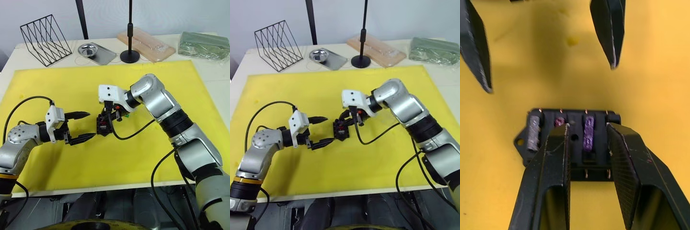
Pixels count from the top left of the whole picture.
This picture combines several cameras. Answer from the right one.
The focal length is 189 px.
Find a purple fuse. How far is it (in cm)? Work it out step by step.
Pixel: (588, 137)
Endpoints: (587, 151), (589, 116)
Size in the image = √((589 − 587)² + (151 − 116)²) = 35 px
True size ≈ 2.4 cm
Depth = focal length × true size / size in the image = 189 × 2.4 / 35 = 13.0 cm
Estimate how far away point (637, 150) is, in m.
0.069
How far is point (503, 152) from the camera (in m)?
0.130
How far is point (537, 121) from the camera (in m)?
0.127
